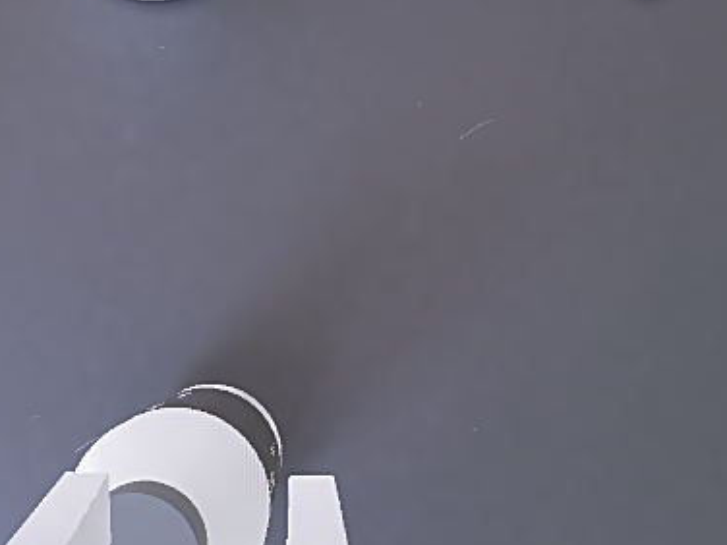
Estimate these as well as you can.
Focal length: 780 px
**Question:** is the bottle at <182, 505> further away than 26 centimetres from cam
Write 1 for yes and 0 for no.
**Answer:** 0

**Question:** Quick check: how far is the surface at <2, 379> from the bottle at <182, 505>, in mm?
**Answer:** ~156 millimetres

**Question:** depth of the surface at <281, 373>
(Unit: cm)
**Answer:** About 30.0 centimetres from the camera.

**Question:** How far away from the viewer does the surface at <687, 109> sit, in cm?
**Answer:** Around 31.6 centimetres.

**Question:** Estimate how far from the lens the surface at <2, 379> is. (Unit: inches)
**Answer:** Around 11.5 inches.

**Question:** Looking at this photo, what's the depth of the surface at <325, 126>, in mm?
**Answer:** I'd estimate 307 millimetres.

